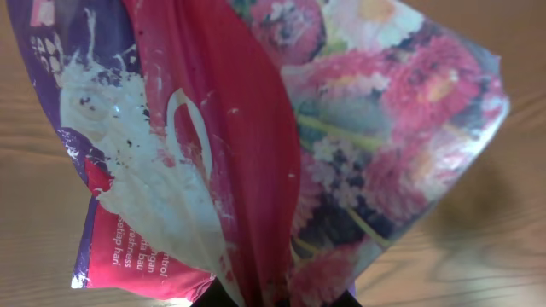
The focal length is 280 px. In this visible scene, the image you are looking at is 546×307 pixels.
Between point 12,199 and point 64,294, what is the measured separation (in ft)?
0.379

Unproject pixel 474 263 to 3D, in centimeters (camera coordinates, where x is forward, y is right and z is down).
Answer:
(45.5, 33.1, 18.1)

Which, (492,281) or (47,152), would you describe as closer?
(47,152)

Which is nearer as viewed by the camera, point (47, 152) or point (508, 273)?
point (47, 152)

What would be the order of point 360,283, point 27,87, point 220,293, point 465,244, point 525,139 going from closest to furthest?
point 220,293
point 27,87
point 360,283
point 465,244
point 525,139

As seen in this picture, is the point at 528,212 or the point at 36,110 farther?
the point at 528,212

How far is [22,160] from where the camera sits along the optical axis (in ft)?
0.931

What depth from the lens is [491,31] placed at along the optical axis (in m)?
0.451

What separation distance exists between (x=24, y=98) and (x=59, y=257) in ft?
0.561

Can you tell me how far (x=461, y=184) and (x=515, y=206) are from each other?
0.130 metres

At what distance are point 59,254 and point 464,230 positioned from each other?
1.846ft

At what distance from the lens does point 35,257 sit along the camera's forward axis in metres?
0.290

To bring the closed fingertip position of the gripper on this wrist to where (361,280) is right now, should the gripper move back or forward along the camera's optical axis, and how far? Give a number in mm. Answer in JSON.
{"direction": "forward", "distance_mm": 303}

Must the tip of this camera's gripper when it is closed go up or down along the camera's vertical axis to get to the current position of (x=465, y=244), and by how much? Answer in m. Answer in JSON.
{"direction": "down", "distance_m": 0.114}

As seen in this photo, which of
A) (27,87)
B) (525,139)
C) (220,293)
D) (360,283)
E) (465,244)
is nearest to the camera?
(220,293)

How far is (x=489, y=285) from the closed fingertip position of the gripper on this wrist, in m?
0.553

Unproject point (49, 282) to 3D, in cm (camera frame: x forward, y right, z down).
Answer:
(29.4, -24.3, 13.8)

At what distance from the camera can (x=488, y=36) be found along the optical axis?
449 mm

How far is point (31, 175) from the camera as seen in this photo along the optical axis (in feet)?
0.939

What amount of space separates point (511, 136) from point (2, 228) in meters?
0.717

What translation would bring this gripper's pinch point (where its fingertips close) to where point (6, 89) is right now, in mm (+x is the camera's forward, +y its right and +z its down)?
(183, -272, -99)

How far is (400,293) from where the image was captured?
1.368 ft

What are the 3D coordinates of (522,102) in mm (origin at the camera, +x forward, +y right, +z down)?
(475, 428, -89)

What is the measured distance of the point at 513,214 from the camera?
1.563 feet

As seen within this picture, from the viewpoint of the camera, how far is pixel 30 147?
0.285m

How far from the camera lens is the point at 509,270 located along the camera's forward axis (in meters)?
0.478

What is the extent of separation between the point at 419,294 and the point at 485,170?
0.759 ft
